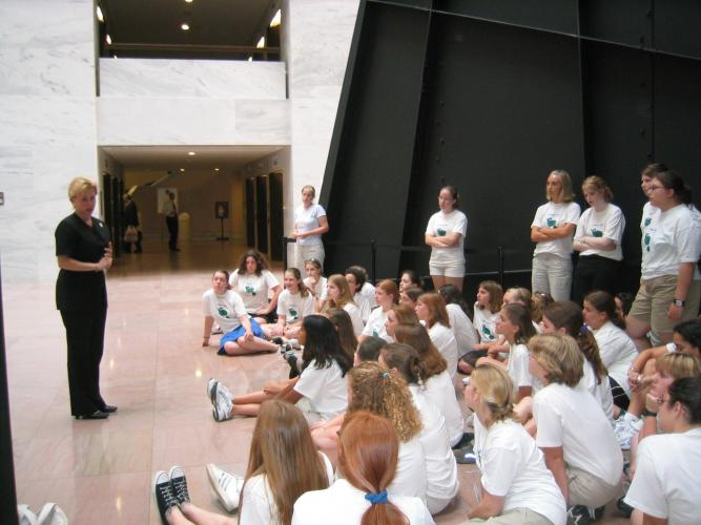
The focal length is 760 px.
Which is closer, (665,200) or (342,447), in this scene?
(342,447)

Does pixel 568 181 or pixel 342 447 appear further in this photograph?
pixel 568 181

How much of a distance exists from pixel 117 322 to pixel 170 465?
6240 millimetres

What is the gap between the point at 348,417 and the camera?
297 cm

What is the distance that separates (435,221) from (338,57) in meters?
8.67

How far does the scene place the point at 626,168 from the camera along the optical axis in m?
7.77

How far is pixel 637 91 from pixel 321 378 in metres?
4.51

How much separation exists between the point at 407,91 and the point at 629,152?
403 cm

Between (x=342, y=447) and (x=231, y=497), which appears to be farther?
(x=231, y=497)

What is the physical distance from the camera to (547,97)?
346 inches

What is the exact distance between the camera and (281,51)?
1839 centimetres

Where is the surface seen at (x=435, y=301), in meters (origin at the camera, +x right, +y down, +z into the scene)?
(0.70, 0.33, 6.24)

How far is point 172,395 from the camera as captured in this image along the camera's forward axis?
700 cm

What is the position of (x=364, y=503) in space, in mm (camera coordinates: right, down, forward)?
(46, 819, 2570)

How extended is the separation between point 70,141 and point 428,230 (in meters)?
9.90

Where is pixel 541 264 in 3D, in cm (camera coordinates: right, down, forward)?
(201, 2, 794)

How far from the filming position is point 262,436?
2.99m

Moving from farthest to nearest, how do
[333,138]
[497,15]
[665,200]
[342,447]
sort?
1. [333,138]
2. [497,15]
3. [665,200]
4. [342,447]

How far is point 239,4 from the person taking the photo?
2050cm

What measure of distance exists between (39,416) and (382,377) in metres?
3.99

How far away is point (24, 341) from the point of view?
9688mm

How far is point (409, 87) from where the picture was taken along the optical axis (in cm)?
1091

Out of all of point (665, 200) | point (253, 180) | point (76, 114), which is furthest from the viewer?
point (253, 180)
